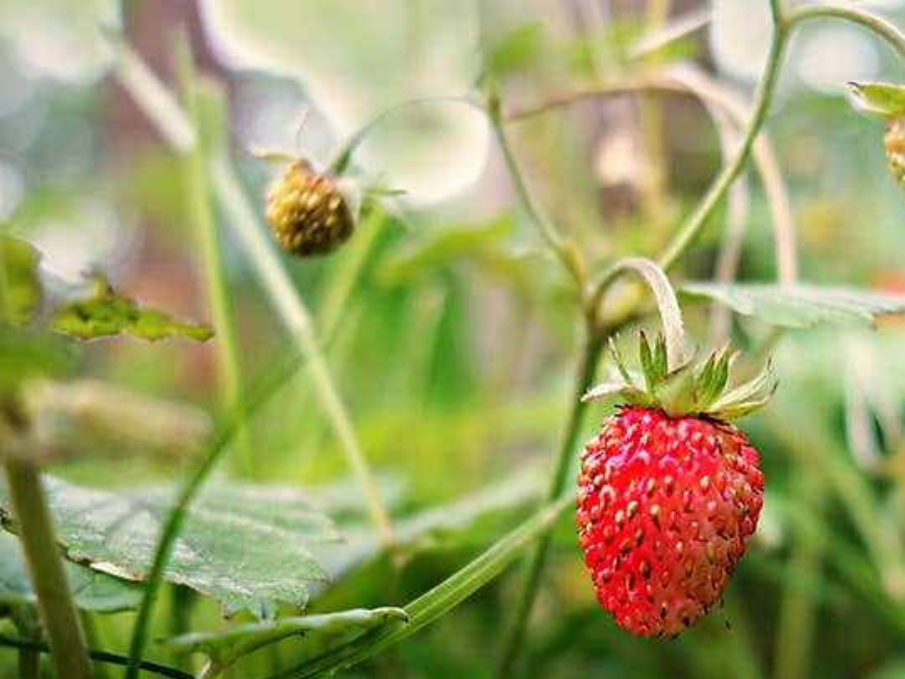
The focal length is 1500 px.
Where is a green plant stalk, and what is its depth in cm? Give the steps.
Location: (262, 264)
Edge pixels: (116, 37), (387, 540)
Size in the image = √((387 - 116)² + (540 - 37)²) = 571 px
Actual size ≈ 5.7 cm
Depth = focal length · actual size / size in the image = 1500 · 5.7 / 571 = 15.0 cm
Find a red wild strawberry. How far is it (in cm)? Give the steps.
Location: (667, 492)
Edge pixels: (641, 632), (694, 364)
Size in the image = √((694 - 641)² + (632 - 364)²) = 273 px
Actual size ≈ 1.7 cm
Depth = focal length · actual size / size in the image = 1500 · 1.7 / 273 = 9.3 cm
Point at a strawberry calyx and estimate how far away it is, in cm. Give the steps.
Location: (687, 383)
Edge pixels: (584, 394), (775, 389)
Size in the image = √((775 - 584)² + (394 - 389)²) = 191 px
Actual size ≈ 1.2 cm
Depth = focal length · actual size / size in the image = 1500 · 1.2 / 191 = 9.4 cm
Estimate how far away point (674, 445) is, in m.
0.10
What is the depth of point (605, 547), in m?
0.10
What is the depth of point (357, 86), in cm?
17.4
